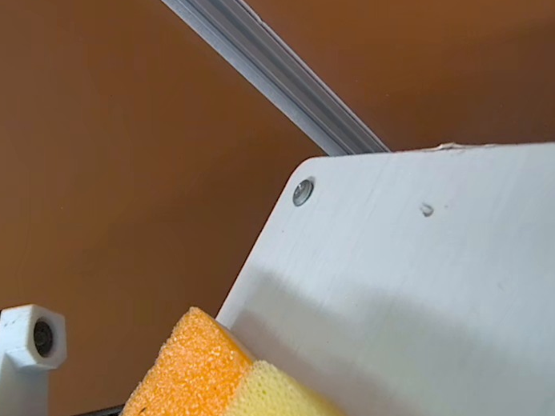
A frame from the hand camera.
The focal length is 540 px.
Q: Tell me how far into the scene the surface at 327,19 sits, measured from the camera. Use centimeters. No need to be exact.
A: Around 54 cm
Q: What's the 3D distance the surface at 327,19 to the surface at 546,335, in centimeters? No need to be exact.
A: Around 46 cm
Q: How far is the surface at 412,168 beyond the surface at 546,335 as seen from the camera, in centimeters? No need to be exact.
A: Around 7 cm
